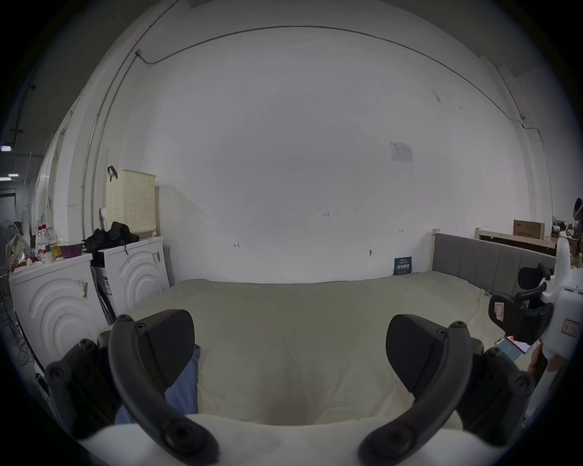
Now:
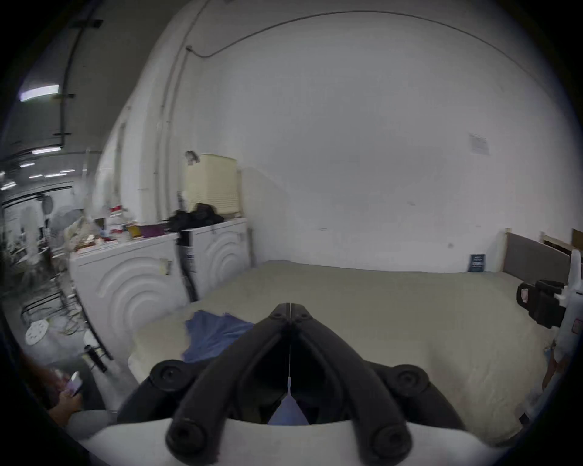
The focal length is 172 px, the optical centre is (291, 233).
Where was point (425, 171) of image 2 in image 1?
[340, 183]
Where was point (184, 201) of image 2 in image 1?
[103, 219]
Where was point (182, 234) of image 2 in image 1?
[96, 255]
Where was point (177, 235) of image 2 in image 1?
[91, 256]
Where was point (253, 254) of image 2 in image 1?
[171, 273]
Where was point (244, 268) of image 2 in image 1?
[161, 288]
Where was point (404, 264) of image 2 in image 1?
[322, 276]
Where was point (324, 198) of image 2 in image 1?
[236, 215]
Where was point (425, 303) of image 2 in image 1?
[339, 316]
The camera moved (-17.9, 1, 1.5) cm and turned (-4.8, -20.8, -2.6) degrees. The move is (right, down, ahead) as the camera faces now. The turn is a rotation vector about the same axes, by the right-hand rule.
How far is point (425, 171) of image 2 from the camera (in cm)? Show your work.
In image 1: (340, 183)
Lens distortion: too large to triangulate
Estimated depth ≈ 89.9 cm
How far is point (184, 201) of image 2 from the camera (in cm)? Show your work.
In image 1: (103, 219)
Lens distortion: too large to triangulate
Estimated depth ≈ 115.8 cm
